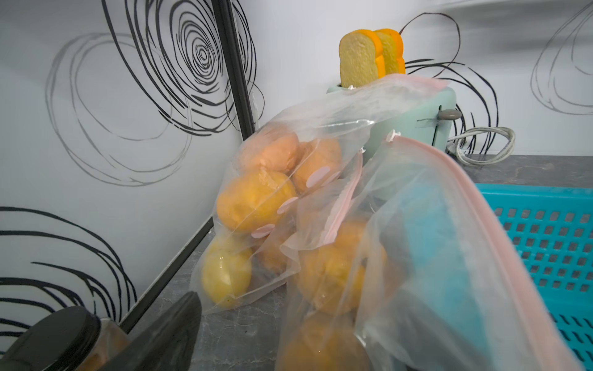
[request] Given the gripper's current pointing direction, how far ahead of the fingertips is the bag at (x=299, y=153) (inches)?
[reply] 7.0 in
